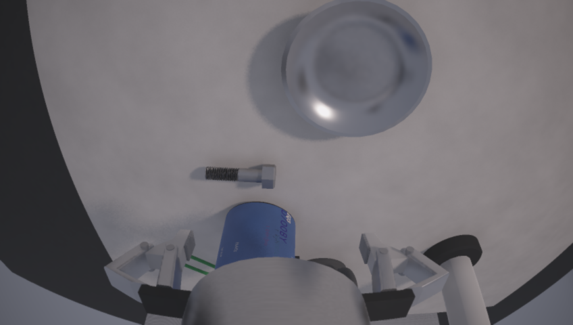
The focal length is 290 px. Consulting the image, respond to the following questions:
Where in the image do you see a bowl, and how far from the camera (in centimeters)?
(356, 67), 18.2 centimeters

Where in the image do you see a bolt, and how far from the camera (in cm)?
[244,175], 23.8 cm

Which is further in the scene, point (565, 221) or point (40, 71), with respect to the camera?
point (565, 221)

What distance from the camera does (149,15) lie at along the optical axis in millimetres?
163

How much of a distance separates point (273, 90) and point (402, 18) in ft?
0.331

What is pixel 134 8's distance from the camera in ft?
0.522

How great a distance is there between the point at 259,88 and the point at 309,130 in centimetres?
5.1

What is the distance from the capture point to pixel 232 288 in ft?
0.263

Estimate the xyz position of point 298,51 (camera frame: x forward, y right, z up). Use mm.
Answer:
(171, 7, 69)

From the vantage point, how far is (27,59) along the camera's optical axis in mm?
968

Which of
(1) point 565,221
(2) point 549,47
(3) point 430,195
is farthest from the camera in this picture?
(1) point 565,221

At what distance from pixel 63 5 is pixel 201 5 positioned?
11.8 cm

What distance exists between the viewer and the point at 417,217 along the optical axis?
0.289 meters

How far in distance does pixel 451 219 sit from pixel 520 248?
0.698ft

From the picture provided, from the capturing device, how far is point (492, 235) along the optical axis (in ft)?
1.037

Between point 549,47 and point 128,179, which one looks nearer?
point 549,47

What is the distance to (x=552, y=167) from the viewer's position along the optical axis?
0.234 m

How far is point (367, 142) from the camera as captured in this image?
0.746 feet

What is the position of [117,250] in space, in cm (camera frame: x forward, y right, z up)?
(37.3, -25.7, -13.3)
